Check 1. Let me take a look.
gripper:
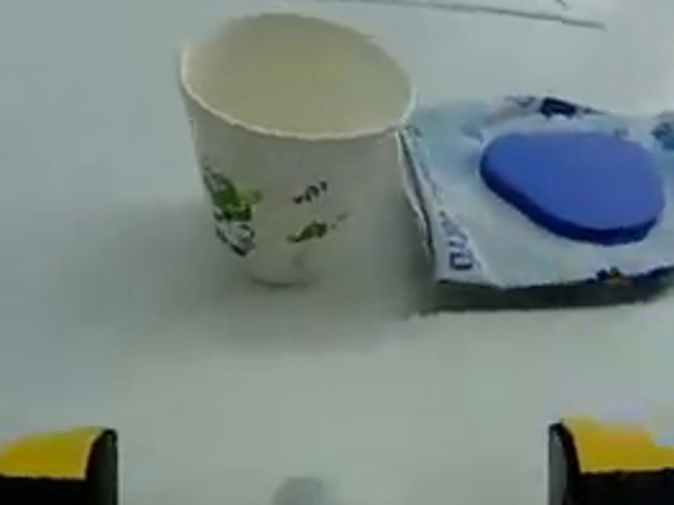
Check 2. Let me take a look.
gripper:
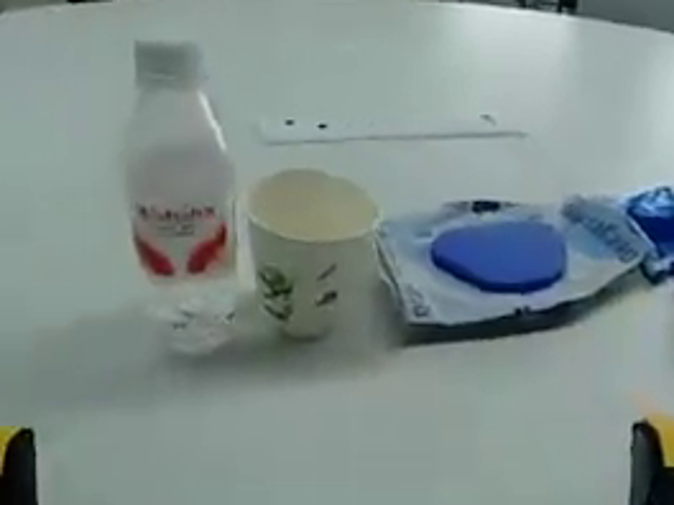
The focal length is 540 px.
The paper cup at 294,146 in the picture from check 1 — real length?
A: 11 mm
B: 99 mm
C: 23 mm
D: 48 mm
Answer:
B
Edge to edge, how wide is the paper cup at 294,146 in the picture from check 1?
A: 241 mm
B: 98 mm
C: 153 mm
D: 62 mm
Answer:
D
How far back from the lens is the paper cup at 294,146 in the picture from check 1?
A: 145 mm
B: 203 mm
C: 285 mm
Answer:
A
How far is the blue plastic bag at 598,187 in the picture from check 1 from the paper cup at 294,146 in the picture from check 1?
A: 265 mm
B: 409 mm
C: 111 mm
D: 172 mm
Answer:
D
